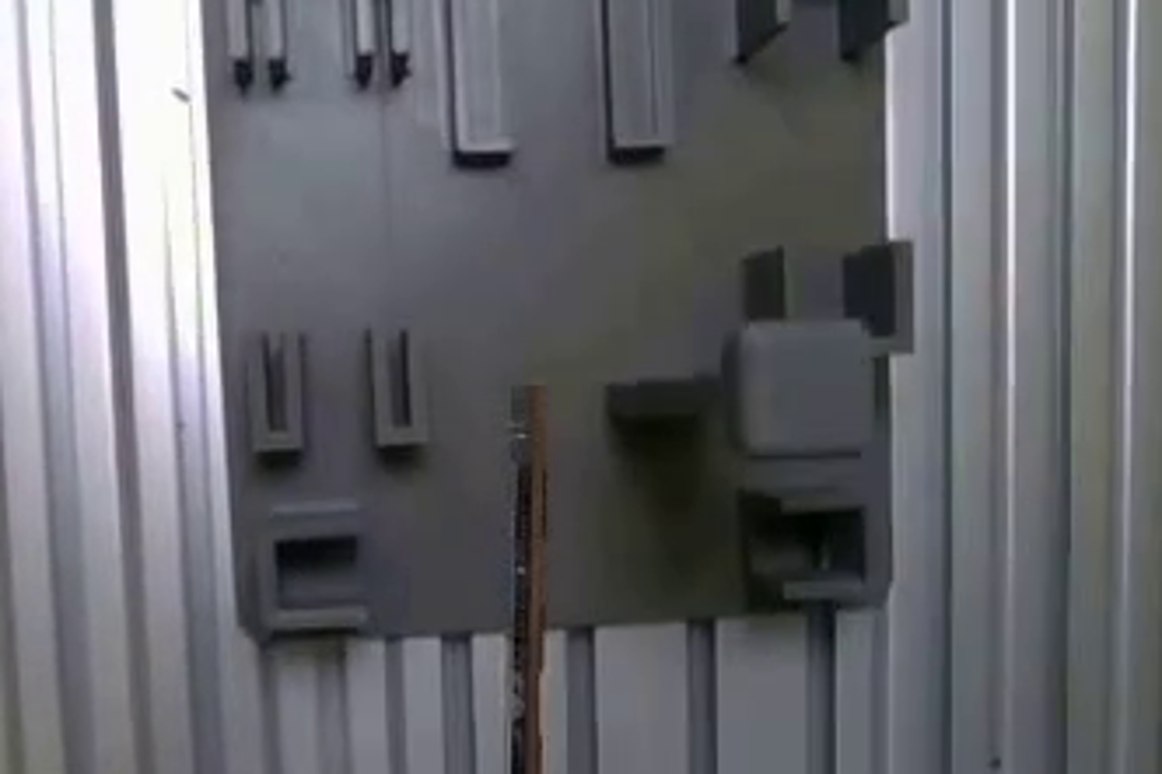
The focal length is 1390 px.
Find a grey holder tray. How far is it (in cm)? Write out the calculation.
Position in the image: (547, 148)
Endpoints: (218, 276), (904, 261)
Size in pixels = sqrt((904 - 218)^2 + (276 - 261)^2) = 686 px
Actual size ≈ 19.9 cm
Distance = focal length * actual size / size in pixels = 1390 * 19.9 / 686 = 40.3 cm
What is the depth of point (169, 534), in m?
0.42
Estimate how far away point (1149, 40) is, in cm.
43.2
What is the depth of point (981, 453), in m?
0.44
